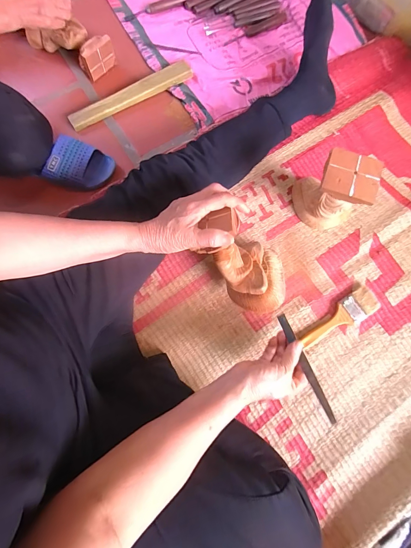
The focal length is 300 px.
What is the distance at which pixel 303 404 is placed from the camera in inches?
20.57

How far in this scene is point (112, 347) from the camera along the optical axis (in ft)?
1.582

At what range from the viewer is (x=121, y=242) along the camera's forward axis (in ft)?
1.272

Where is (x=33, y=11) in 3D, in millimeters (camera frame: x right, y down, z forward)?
(-319, -489, 529)

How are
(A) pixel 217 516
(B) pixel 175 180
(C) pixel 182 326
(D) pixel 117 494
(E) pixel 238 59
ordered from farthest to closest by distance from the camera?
1. (E) pixel 238 59
2. (C) pixel 182 326
3. (B) pixel 175 180
4. (A) pixel 217 516
5. (D) pixel 117 494

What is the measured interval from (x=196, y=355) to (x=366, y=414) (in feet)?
0.966

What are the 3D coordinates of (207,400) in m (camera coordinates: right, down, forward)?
(0.003, 0.159, 0.405)

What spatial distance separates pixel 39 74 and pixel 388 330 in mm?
897

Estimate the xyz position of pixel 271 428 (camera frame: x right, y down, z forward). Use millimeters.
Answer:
(108, 247, 515)

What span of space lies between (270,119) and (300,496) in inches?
22.95

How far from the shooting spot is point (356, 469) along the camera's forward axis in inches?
19.60

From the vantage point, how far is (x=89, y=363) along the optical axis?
0.437 m

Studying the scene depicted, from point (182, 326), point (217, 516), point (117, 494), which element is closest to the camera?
point (117, 494)

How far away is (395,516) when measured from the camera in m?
0.462

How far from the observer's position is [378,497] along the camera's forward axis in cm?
47.9

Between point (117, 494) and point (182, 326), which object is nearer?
point (117, 494)

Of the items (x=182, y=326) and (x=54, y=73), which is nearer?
(x=182, y=326)

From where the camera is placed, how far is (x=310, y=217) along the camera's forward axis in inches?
22.02

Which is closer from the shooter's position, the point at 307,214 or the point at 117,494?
the point at 117,494

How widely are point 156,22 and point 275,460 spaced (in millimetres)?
903

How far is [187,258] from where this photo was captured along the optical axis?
22.57 inches

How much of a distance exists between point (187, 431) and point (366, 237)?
0.457 m

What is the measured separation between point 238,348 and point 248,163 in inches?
13.51
